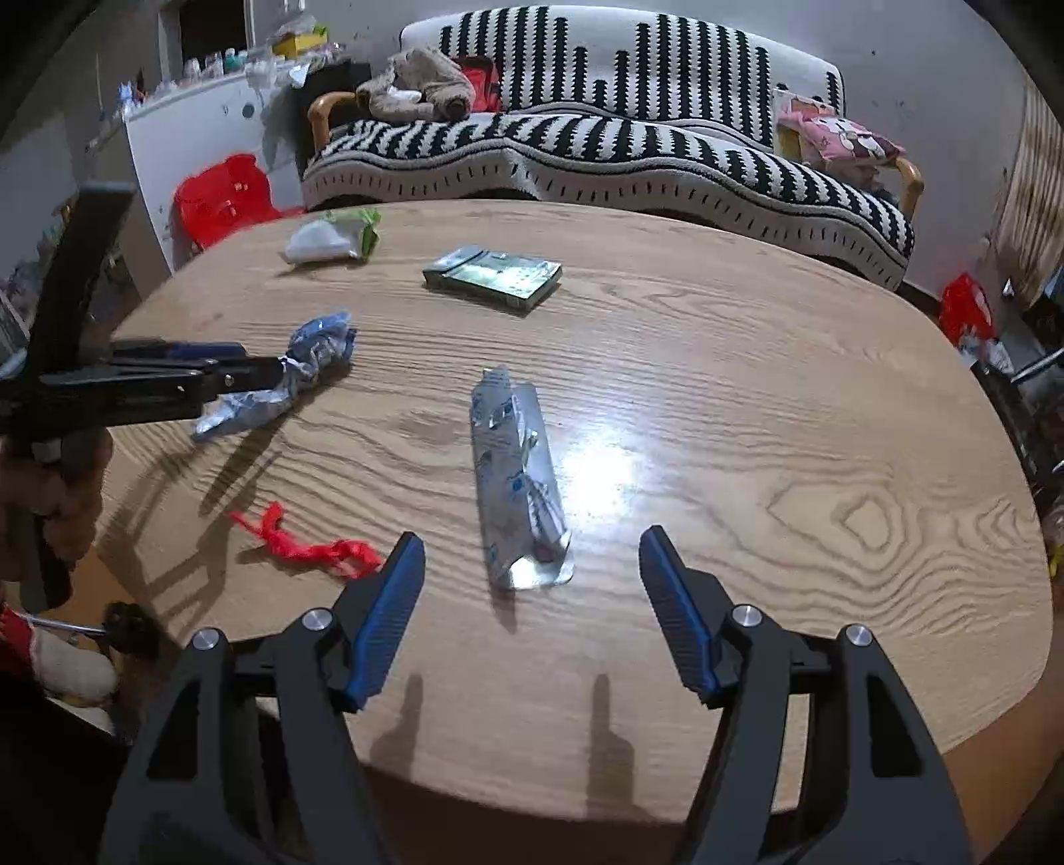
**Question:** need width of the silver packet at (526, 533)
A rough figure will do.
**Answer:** Something like 4 cm.

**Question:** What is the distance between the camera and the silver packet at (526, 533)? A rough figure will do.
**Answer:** It's roughly 15 cm from the lens.

